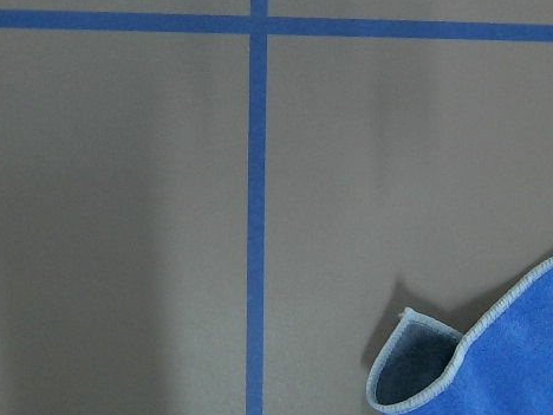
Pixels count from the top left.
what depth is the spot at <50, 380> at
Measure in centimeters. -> 32.4 centimeters
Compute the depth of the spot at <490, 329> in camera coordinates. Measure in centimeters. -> 31.6 centimeters
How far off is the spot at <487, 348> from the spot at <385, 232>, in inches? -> 3.5 inches
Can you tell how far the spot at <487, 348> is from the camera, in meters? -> 0.315 meters
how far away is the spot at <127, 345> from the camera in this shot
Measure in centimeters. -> 32.5 centimeters
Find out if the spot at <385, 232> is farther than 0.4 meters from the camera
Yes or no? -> no
